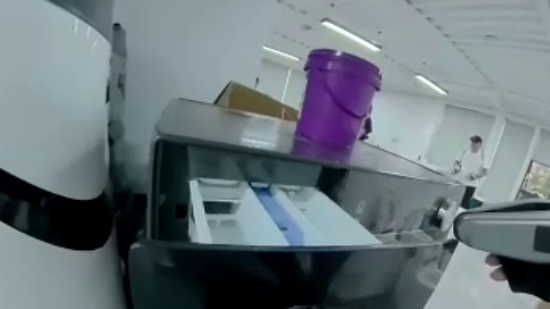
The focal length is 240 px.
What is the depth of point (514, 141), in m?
4.259
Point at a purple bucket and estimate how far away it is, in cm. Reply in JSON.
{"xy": [343, 83], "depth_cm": 42.7}
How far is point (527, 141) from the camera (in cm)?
405.7
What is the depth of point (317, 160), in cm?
25.6
